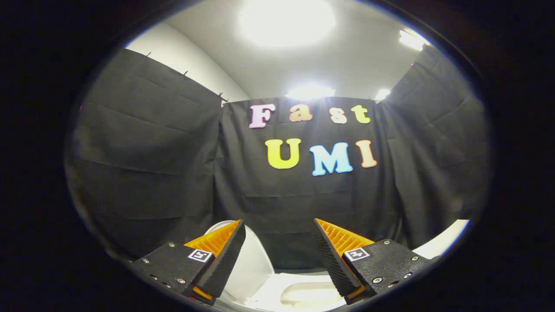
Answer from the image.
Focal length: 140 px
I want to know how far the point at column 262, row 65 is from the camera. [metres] 2.23 m
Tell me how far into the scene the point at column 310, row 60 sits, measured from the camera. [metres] 2.03 m
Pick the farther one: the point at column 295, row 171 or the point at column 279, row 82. the point at column 279, row 82
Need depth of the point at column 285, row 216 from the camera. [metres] 1.12 m
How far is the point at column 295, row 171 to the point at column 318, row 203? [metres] 0.38 m
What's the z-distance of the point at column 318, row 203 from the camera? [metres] 1.14 m
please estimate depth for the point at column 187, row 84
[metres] 0.97 m
